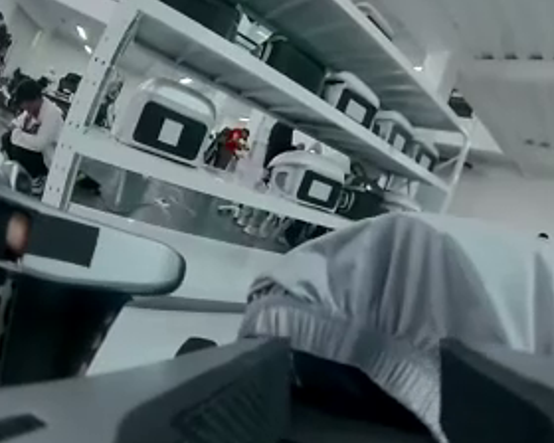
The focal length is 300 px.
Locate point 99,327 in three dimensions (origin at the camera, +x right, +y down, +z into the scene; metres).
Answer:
(-0.111, 0.065, 0.180)

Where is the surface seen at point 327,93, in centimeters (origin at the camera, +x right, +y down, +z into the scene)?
(21.3, -58.6, 128.4)

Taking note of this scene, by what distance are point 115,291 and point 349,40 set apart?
1.482 metres

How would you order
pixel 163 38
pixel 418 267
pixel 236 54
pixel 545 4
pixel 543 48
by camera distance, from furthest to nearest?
1. pixel 543 48
2. pixel 545 4
3. pixel 163 38
4. pixel 236 54
5. pixel 418 267

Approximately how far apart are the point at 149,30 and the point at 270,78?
51.5 centimetres

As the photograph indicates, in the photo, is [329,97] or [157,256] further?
[329,97]

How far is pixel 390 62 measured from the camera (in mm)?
1268

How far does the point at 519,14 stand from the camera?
142.5cm

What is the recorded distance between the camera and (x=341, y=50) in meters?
1.397

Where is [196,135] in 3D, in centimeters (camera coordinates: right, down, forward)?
(-30.1, -30.7, 109.1)

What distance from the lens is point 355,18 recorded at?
3.428 ft

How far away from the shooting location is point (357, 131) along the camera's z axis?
1.234 m

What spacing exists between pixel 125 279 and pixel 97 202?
319.8 cm

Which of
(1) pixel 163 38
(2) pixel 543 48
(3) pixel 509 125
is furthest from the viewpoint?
(3) pixel 509 125

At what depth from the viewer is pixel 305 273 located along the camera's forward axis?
0.174 m

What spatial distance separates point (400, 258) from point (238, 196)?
99.0 centimetres

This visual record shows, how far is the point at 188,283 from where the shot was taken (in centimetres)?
118.2

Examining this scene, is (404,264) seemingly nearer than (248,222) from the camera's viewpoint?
Yes

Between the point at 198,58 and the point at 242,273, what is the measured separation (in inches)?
38.83

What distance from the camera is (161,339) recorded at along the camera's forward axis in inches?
62.40

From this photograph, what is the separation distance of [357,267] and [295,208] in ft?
3.652

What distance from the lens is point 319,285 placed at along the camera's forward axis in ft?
0.549

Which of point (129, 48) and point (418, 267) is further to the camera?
point (129, 48)
